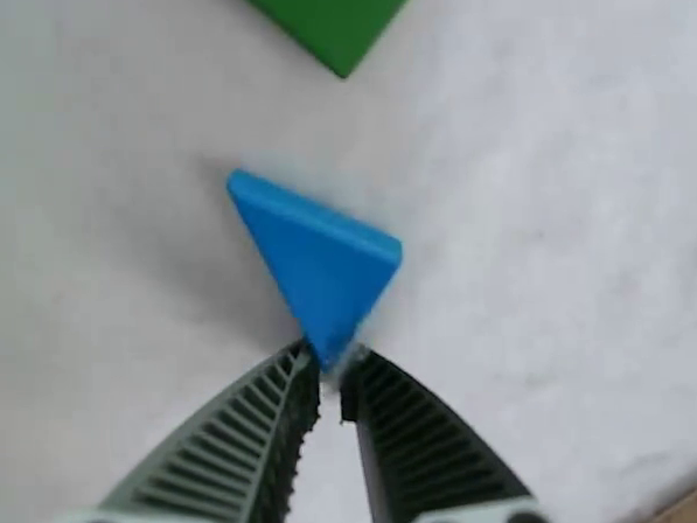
Input: What is the distance between the camera and the light blue triangle @ (319,256)? No need to be exact. Reply in plain English.
Output: Estimated at 10cm.
Input: In this picture, how far from the camera is the point at (125,33)? No need to be exact. Reply in plain English.
Output: The depth is 9cm.
Input: Would the point at (646,312) be more than 7cm from the camera in this shot? True or false?
Output: true
Input: Is the point at (645,508) farther from the camera than the point at (77,79)? True or false?
Output: true
Input: What is the depth value of the point at (496,217)? No need to be exact. Reply in plain English.
Output: About 10cm.
Input: depth from camera for the point at (392,194)
No need to be exact. Reply in plain English.
Output: 10cm.
Input: How far is the point at (549,182) from me, looking through this camera? No need to be exact. Reply in plain English.
Output: Roughly 10cm.
Input: How far does the light blue triangle @ (319,256) sit from the point at (125,33)? No need to be exact. Reply in plain English.
Output: About 5cm, straight-line.
